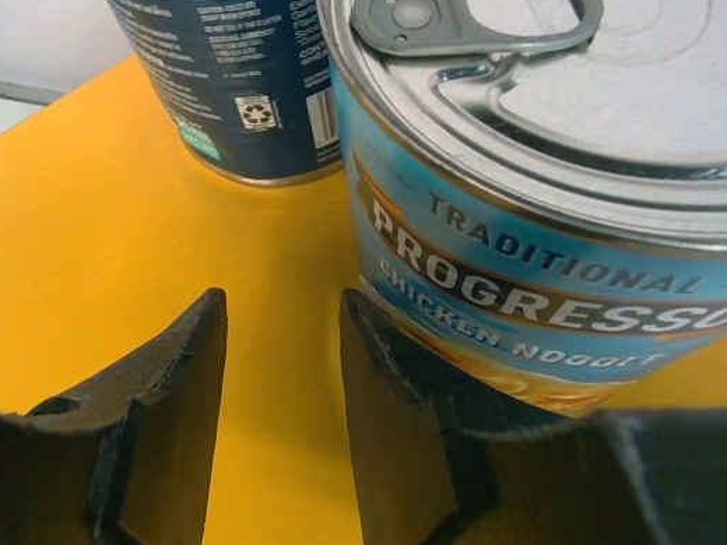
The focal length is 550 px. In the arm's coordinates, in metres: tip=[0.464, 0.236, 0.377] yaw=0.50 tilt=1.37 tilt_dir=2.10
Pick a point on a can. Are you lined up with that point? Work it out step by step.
Can: at (537, 150)
Where the gripper would land if it went straight down: (293, 324)
Offset right in the image ≈ 0.046 m
Offset up in the image ≈ -0.014 m, ignoring height (the point only appears above the landing spot because of the viewpoint)
Image right, in the arm's axes = (cos(yaw), sin(yaw)) = (cos(0.50), sin(0.50)) = (0.878, 0.479)
Image up, in the arm's axes = (-sin(yaw), cos(yaw)) = (-0.479, 0.878)
Move = offset right * image right + offset up * image up = 0.046 * (0.878, 0.479) + (-0.014) * (-0.479, 0.878) = (0.047, 0.010) m
Goal = tip + move = (0.464, 0.236) + (0.047, 0.010) = (0.511, 0.246) m
Distance to move = sqrt(0.047^2 + 0.010^2) = 0.048 m
Lined up (within 0.02 m)? 0.048 >= 0.02, so no
